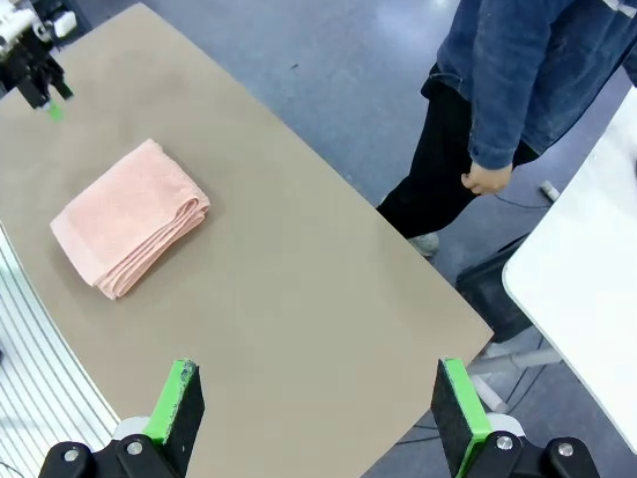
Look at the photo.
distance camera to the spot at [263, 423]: 0.636 meters
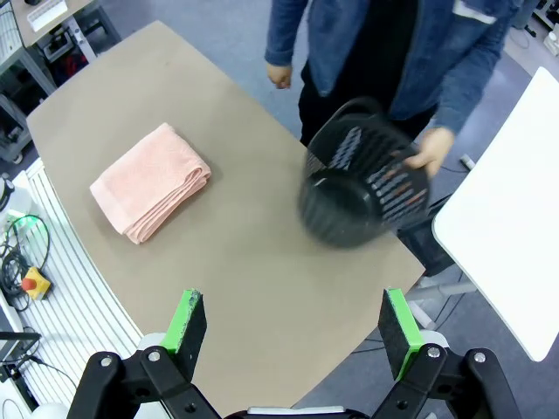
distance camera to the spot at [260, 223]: 0.729 meters
